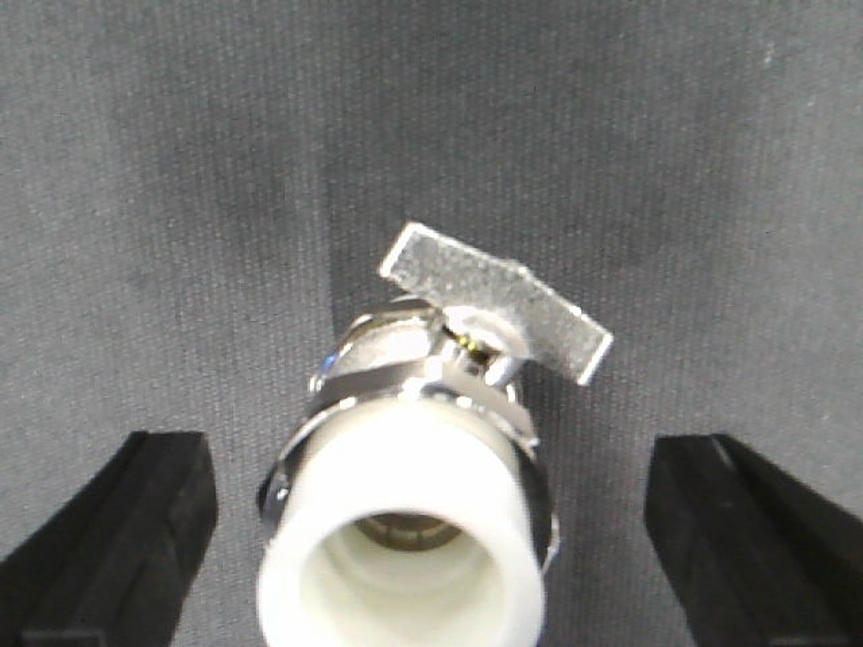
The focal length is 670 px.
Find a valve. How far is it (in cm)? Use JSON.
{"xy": [432, 445], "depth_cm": 9.6}
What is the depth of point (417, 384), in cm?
10.6
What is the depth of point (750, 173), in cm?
16.3
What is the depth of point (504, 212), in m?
0.168
